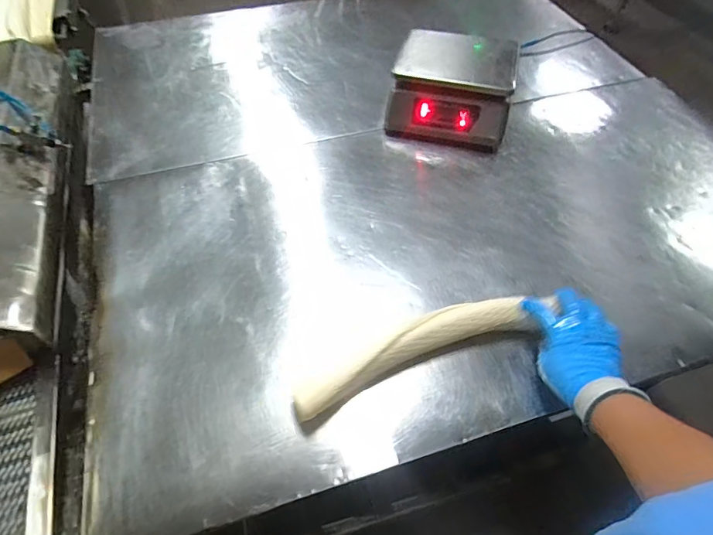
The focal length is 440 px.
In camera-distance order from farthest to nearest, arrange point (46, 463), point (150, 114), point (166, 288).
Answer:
point (150, 114), point (166, 288), point (46, 463)

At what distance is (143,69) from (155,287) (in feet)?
1.982

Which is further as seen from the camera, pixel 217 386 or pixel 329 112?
pixel 329 112

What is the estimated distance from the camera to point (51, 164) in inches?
28.39

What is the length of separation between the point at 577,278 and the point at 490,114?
1.103 feet

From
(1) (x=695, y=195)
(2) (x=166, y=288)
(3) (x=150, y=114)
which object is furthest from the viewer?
(3) (x=150, y=114)

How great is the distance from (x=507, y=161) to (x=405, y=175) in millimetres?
192

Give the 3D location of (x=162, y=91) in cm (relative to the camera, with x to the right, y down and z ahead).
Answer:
(-41.1, -37.2, 94.0)

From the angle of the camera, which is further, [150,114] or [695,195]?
[150,114]

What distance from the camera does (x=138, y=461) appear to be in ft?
1.670

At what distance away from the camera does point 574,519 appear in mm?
736

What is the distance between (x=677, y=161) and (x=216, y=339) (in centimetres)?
85.5

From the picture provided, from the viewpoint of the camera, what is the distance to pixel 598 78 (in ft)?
3.339

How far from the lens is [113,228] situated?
2.333ft

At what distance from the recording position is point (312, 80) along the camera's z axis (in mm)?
986

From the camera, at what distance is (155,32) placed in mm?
1078

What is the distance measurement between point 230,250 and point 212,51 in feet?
2.006

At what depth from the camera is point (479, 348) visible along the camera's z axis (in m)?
0.605

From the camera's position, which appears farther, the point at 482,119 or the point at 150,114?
the point at 150,114

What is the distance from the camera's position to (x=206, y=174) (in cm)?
80.1

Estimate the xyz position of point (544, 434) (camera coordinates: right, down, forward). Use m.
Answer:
(0.318, 0.281, 0.751)

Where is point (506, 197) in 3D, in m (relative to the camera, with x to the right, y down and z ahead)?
(0.261, -0.122, 0.775)

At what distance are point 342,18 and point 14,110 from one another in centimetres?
76.7
